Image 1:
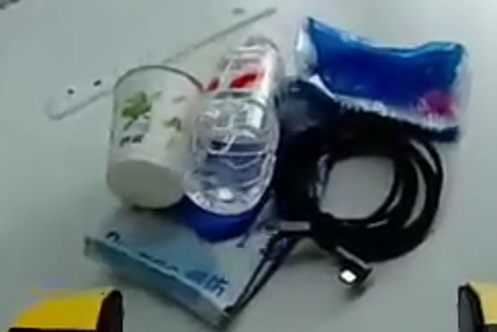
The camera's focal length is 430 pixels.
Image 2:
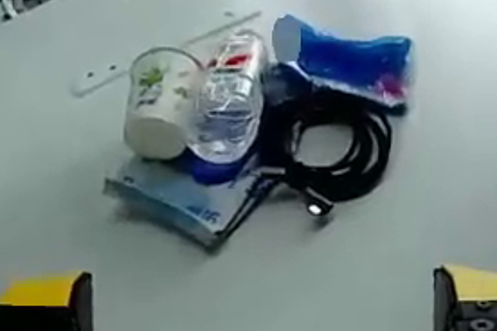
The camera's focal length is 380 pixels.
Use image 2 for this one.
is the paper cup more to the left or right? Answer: Left
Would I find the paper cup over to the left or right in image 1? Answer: Left
